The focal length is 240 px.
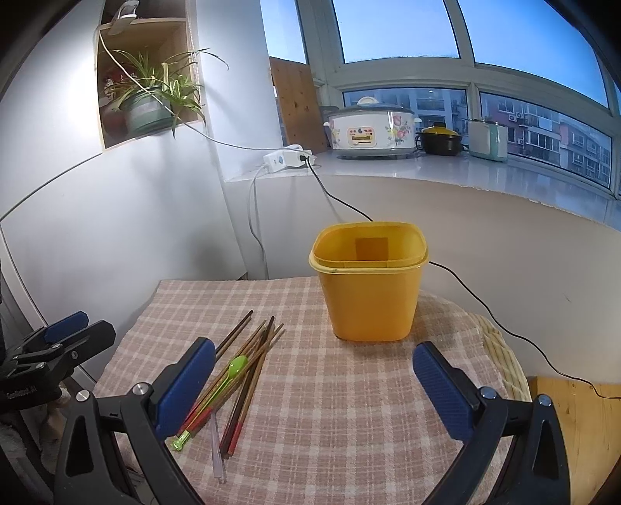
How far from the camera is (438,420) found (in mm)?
206

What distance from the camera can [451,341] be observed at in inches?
11.48

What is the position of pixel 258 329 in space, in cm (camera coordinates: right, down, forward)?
(-8.5, 9.5, 36.4)

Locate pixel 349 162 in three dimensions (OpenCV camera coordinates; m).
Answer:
(0.101, -0.293, 0.604)

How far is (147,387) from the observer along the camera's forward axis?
6.2cm

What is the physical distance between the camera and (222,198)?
65.7 cm

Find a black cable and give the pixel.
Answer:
(505, 329)

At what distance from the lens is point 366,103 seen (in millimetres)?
576

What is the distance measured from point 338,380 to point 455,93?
1204 millimetres

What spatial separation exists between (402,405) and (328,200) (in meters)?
0.41

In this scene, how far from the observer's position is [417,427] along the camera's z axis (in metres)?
0.21

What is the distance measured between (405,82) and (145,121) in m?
1.04

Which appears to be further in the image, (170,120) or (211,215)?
(211,215)

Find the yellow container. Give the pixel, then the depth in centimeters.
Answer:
[369,287], 26.4 centimeters

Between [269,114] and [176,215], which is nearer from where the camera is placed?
[176,215]

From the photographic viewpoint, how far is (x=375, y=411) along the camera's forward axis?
23.8cm

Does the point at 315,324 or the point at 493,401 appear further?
the point at 315,324

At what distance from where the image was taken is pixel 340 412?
0.24 m

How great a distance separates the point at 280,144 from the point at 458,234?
2.272 feet
